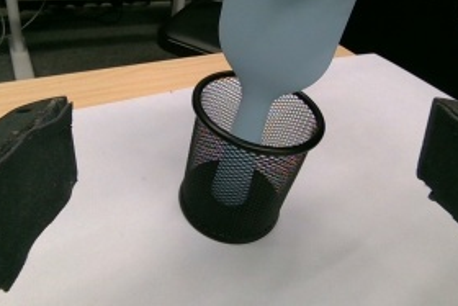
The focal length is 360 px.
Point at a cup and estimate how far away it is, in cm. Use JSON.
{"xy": [249, 159], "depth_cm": 21.1}
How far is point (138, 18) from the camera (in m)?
2.096
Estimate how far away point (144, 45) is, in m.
1.857
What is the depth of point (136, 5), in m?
2.235
